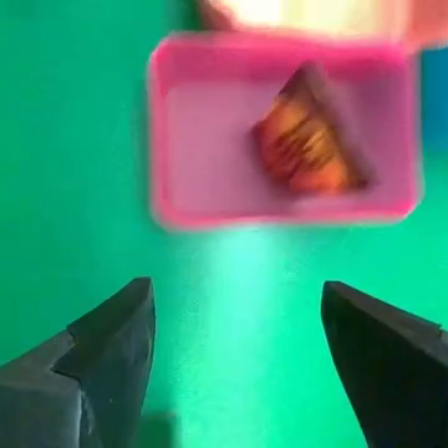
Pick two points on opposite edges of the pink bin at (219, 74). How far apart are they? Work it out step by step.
True size ~ 18.9 cm
Edges: (150, 132), (415, 126)
Size in pixels = sqrt((415 - 150)**2 + (132 - 126)**2) = 265 px
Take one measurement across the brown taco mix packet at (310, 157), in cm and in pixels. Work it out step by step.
True size ~ 7.5 cm
Edges: (281, 91), (327, 193)
Size in pixels = sqrt((327 - 281)**2 + (193 - 91)**2) = 112 px
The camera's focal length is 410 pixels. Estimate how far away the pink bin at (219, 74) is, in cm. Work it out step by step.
Depth = focal length * true size / size in pixels = 410 * 18.9 / 265 = 29.2 cm
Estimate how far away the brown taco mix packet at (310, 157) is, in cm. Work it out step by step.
Depth = focal length * true size / size in pixels = 410 * 7.5 / 112 = 27.5 cm
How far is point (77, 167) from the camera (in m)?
0.328
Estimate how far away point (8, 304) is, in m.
0.322
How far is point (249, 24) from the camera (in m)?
0.278
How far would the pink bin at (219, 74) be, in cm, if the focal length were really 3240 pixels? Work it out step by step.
Depth = focal length * true size / size in pixels = 3240 * 18.9 / 265 = 231.1 cm
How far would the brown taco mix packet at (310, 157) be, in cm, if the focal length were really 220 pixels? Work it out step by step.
Depth = focal length * true size / size in pixels = 220 * 7.5 / 112 = 14.7 cm
